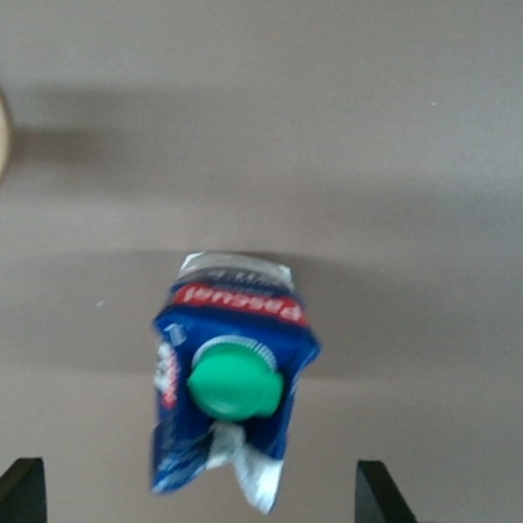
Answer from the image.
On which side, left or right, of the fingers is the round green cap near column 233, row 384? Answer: Right, I think.
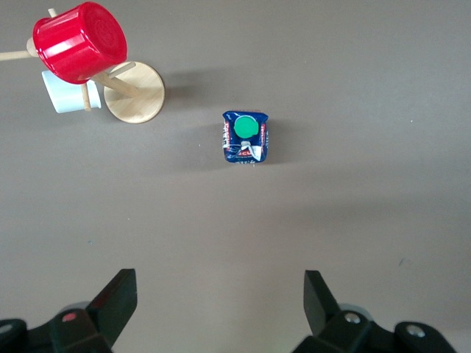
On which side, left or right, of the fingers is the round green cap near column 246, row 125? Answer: Right, I think.
